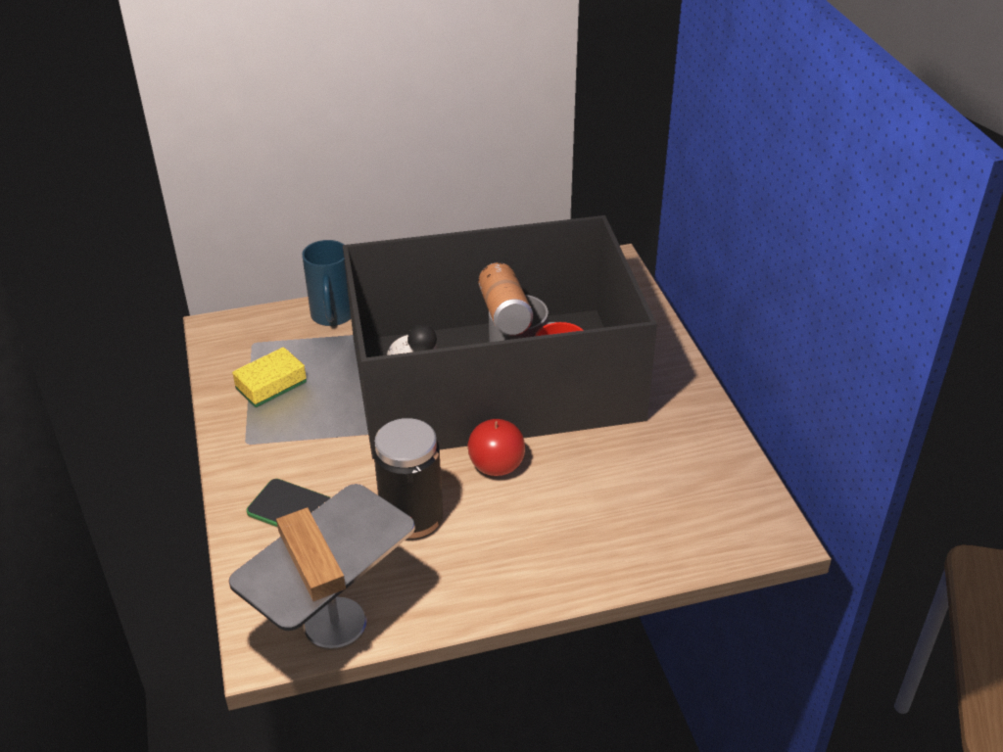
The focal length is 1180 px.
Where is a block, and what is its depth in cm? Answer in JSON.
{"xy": [310, 554], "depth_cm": 124.2}
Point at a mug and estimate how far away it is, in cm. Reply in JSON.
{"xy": [326, 282], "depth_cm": 170.9}
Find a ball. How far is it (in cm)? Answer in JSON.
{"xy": [421, 338], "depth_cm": 158.7}
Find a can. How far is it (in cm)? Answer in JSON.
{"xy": [505, 300], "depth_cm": 154.1}
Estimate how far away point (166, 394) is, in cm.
304.6
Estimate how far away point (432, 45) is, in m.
2.005
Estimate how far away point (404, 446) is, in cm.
138.3
